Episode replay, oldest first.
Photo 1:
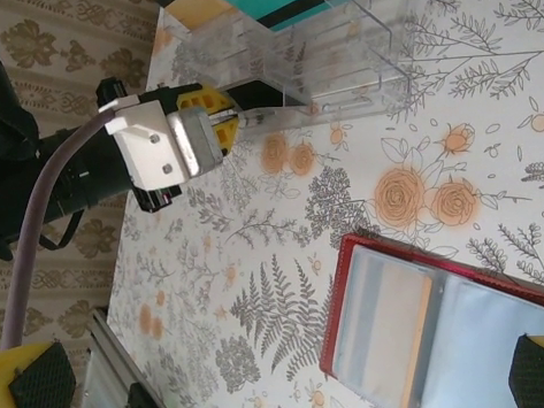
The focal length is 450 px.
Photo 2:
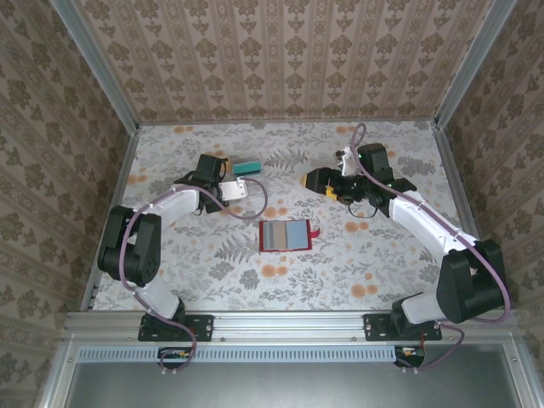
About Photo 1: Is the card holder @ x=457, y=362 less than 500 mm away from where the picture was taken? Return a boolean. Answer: true
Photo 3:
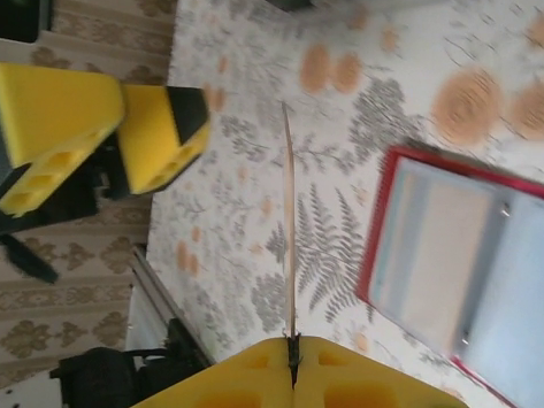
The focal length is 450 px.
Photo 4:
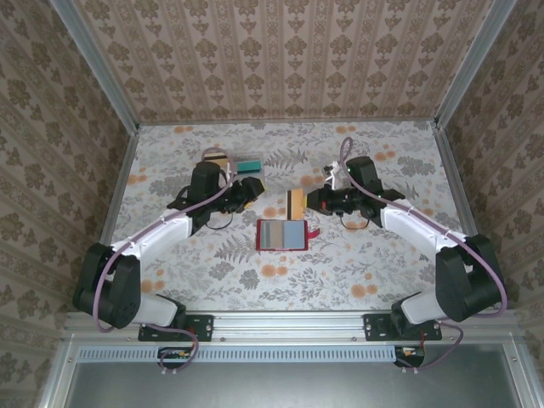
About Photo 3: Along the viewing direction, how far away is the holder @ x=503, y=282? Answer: approximately 213 mm
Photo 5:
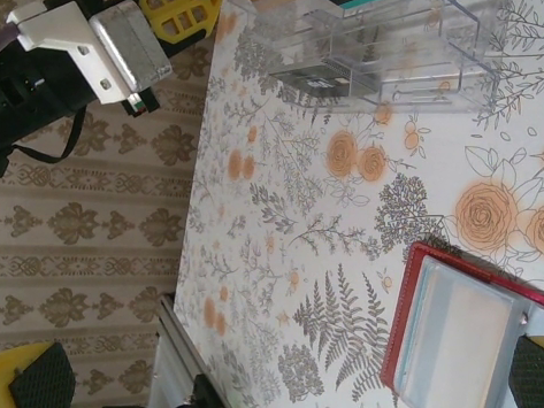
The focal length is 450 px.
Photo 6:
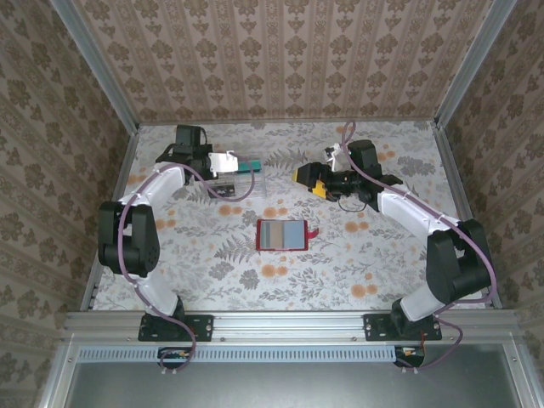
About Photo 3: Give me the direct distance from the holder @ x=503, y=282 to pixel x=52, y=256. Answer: approximately 681 mm
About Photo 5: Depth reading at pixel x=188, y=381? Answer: approximately 663 mm
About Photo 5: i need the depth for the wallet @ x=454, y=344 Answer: approximately 259 mm
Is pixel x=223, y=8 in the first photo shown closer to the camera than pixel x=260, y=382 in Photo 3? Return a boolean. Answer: false
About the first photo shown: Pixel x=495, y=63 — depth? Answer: approximately 252 mm
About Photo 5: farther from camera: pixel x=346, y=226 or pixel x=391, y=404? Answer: pixel x=346, y=226
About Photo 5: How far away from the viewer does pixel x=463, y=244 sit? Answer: approximately 270 mm
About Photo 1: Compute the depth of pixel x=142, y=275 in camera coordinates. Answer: approximately 633 mm
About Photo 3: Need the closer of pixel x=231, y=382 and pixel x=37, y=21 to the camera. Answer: pixel x=231, y=382
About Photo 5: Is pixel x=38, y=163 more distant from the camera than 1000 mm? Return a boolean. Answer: false
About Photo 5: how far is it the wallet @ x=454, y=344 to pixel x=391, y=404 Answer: approximately 84 mm
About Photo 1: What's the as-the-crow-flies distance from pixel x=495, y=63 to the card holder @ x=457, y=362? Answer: approximately 172 mm
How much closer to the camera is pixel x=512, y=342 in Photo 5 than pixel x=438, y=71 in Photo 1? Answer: 50 mm
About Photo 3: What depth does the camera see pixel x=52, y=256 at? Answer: approximately 716 mm
